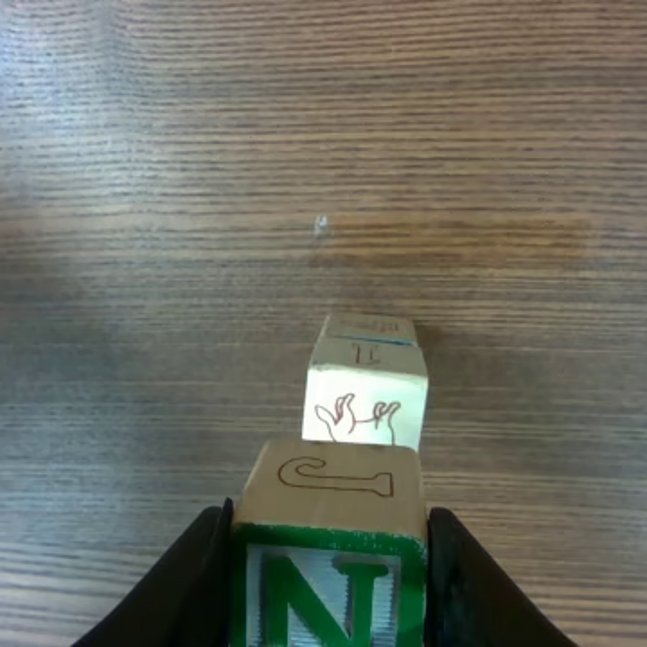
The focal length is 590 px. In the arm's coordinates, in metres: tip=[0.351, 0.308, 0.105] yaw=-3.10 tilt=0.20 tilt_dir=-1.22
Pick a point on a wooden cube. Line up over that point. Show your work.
Wooden cube: pixel (327, 540)
Going straight down, the gripper lands at: (327, 535)
Error right in the picture ≈ 0.000 m
Error up in the picture ≈ 0.005 m
Picture right, in the arm's axes = (cos(yaw), sin(yaw)) = (cos(-3.10), sin(-3.10)) = (-0.999, -0.042)
Picture up, in the arm's axes = (-sin(yaw), cos(yaw)) = (0.042, -0.999)
Move = error right × picture right + error up × picture up = 0.000 × (-0.999, -0.042) + 0.005 × (0.042, -0.999) = (0.000, -0.005) m
Target = tip + move = (0.351, 0.308) + (0.000, -0.005) = (0.351, 0.303) m
Length of the move = √(0.000² + (-0.005)²) = 0.005 m
Lined up before moving (within 0.02 m)? 0.005 < 0.02, so yes
